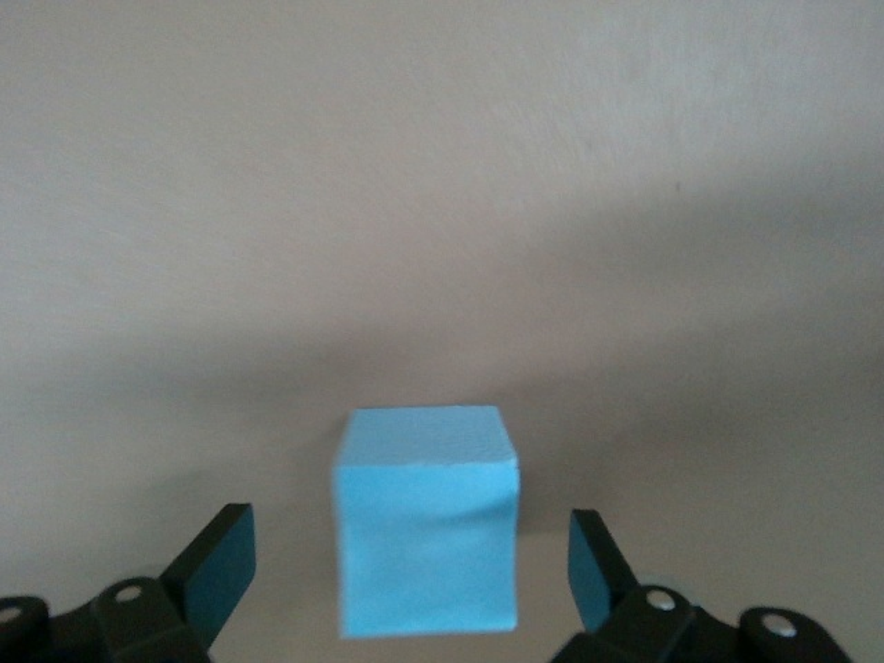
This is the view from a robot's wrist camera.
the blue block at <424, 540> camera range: 15 centimetres
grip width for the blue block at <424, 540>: 5 centimetres
